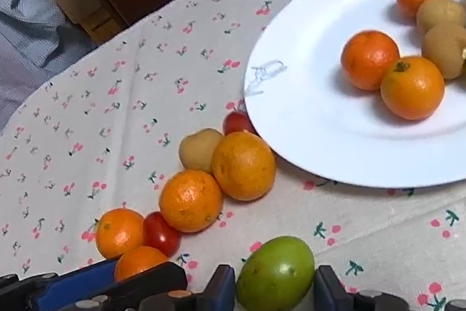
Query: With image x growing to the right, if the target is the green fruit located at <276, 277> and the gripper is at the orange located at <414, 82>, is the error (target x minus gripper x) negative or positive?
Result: negative
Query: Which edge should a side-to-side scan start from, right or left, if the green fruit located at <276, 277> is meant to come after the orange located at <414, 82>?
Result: right
